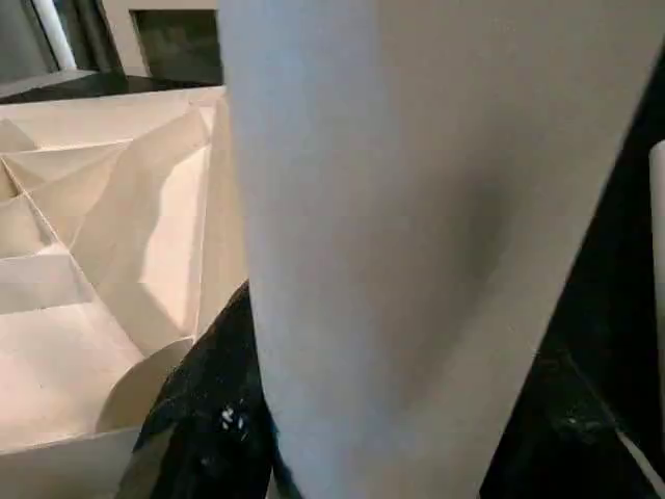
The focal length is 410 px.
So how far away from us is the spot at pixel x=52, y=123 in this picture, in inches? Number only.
12.9

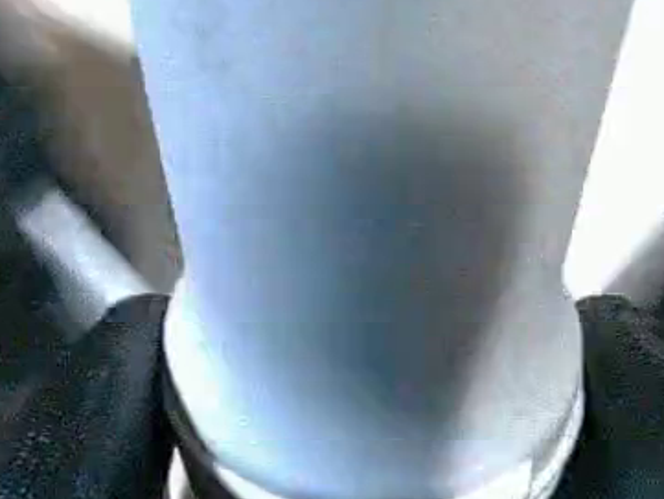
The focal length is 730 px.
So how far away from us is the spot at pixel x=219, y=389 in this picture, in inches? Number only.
2.9

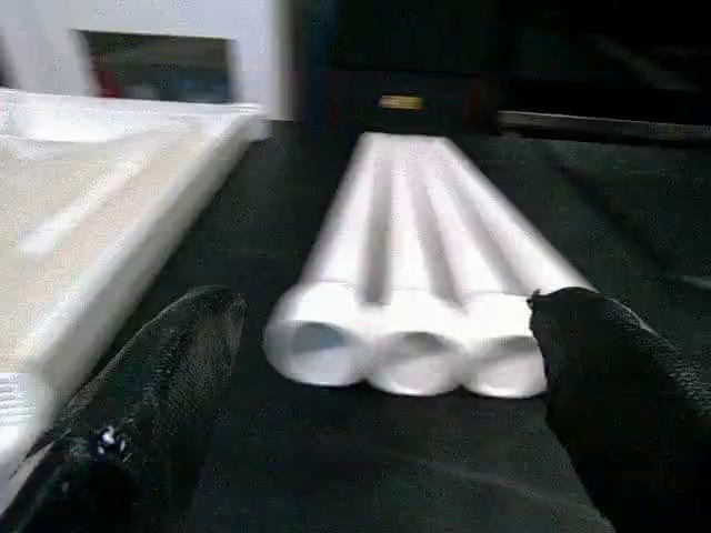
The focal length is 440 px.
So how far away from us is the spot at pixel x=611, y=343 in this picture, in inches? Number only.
3.0

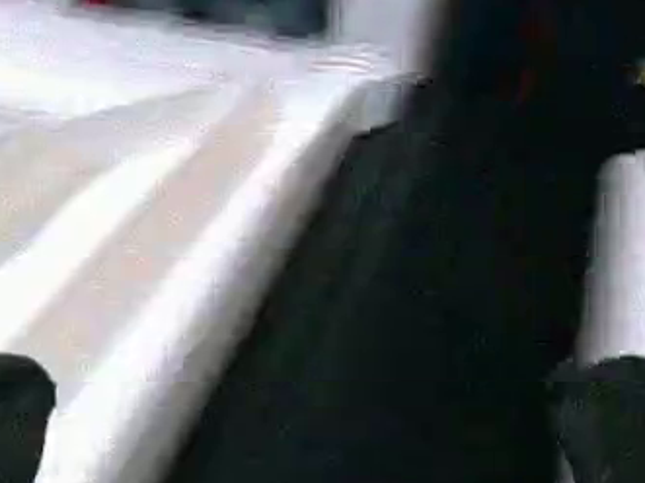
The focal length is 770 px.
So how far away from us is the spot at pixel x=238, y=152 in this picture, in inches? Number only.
13.9

